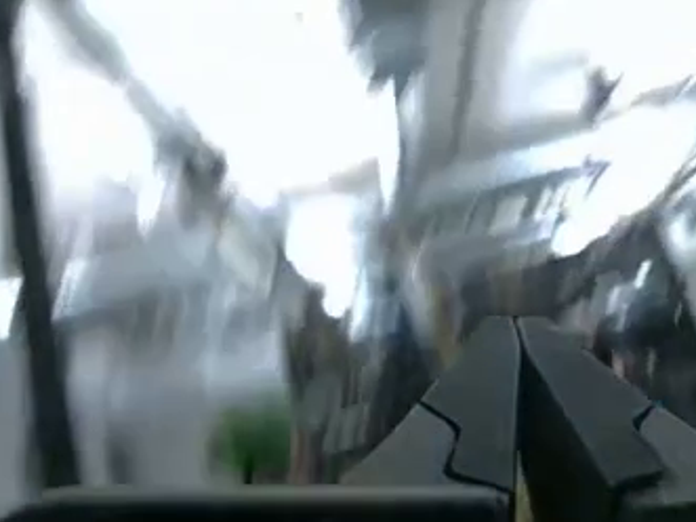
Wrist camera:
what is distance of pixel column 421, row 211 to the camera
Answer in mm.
approx. 5264 millimetres
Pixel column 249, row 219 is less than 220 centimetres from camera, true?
no
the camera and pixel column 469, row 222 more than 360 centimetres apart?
yes
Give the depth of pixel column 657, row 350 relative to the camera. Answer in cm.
approx. 505.2 centimetres
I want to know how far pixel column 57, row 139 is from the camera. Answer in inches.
approx. 142.1 inches
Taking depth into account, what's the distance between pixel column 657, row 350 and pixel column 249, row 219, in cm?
approx. 319.0 centimetres
